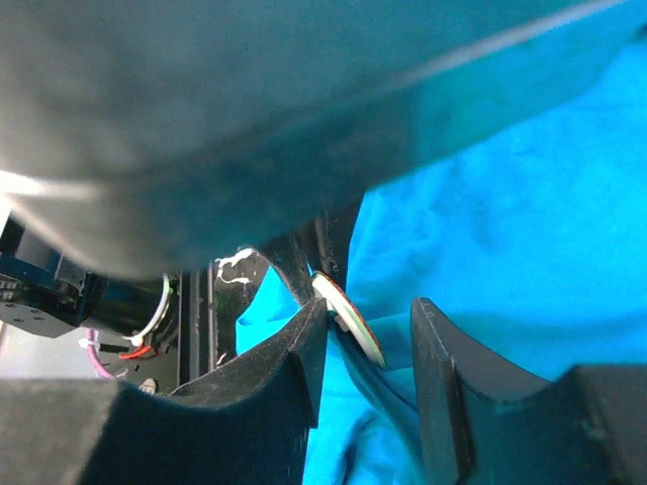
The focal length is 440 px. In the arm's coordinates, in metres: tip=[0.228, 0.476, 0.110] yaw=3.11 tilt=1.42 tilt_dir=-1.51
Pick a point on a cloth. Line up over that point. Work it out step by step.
Cloth: at (595, 237)
Where the gripper would land: (351, 298)
Offset right in the image ≈ 0.076 m
Offset up in the image ≈ 0.042 m
Image right, in the arm's axes = (cos(yaw), sin(yaw)) = (cos(3.11), sin(3.11)) = (-1.000, 0.032)
Image up, in the arm's axes = (-sin(yaw), cos(yaw)) = (-0.032, -1.000)
Move = offset right · image right + offset up · image up = 0.076 · (-1.000, 0.032) + 0.042 · (-0.032, -1.000) = (-0.077, -0.040) m
New position = tip + move = (0.228, 0.476) + (-0.077, -0.040) = (0.151, 0.436) m
Length of the move = √((-0.077)² + (-0.040)²) = 0.087 m
Lined up before moving (within 0.02 m)? 0.087 ≥ 0.02, so no
